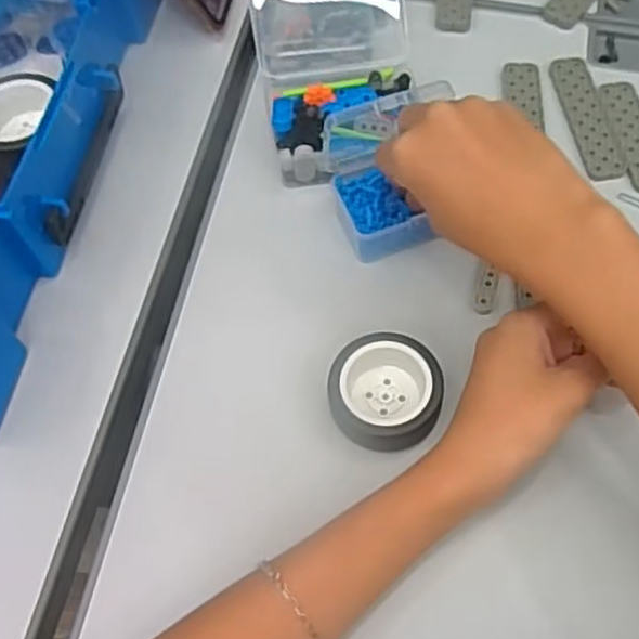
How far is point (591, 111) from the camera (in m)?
0.488
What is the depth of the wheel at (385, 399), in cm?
39.4
